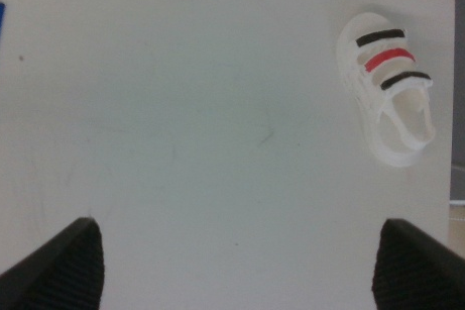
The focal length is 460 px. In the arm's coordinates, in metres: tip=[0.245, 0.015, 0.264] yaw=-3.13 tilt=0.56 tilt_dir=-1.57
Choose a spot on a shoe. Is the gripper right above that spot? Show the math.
Shoe: pixel (386, 88)
Going straight down, the gripper lands at: (222, 230)
Offset right in the image ≈ 0.123 m
Offset up in the image ≈ 0.108 m
Image right, in the arm's axes = (cos(yaw), sin(yaw)) = (cos(-3.13), sin(-3.13)) = (-1.000, -0.012)
Image up, in the arm's axes = (-sin(yaw), cos(yaw)) = (0.012, -1.000)
Move = offset right * image right + offset up * image up = 0.123 * (-1.000, -0.012) + 0.108 * (0.012, -1.000) = (-0.122, -0.109) m
New position = tip + move = (0.245, 0.015) + (-0.122, -0.109) = (0.123, -0.094) m
Distance to move = sqrt((-0.122)^2 + (-0.109)^2) = 0.164 m
Lined up (within 0.02 m)? 0.164 >= 0.02, so no
